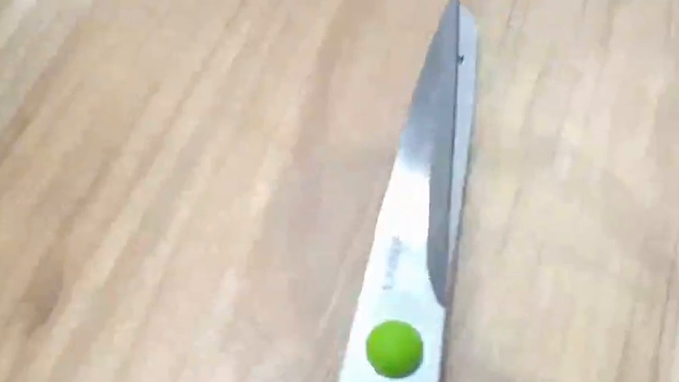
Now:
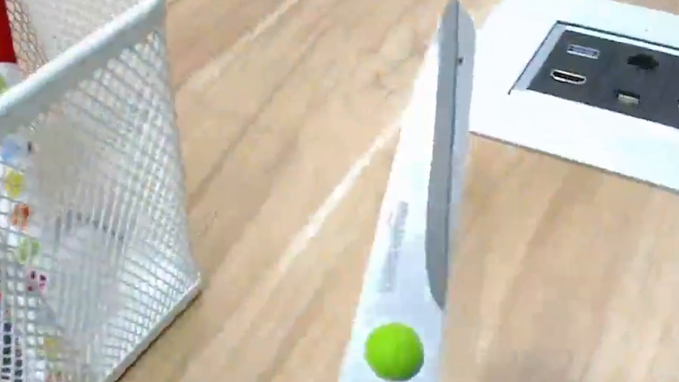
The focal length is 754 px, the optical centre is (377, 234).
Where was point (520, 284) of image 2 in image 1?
[346, 24]
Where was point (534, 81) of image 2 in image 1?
out of view
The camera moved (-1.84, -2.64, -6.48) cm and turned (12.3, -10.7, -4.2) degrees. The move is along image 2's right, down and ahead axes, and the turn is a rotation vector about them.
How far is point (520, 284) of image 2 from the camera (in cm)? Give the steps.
Same point in image 1: (346, 24)
Lens distortion: small
Without the rotation = (346, 24) rotated by (-12.3, 10.7, 4.2) degrees = (496, 193)
Shift in y = 193 − 284 = -91 px
Pixels from centre = 193 − 234 = -41 px
Depth = (focal length × move down − pixels from centre × move ahead) / shift = (754 × (-2.64) − (-41) × (-6.48)) / (-91) = (-1990.56 − 265.68) / (-91) = -2256.24 / (-91) = 24.8 cm
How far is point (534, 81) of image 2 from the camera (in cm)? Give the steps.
Same point in image 1: out of view, so can't triangulate
Depth by eye ≈ 32.1 cm
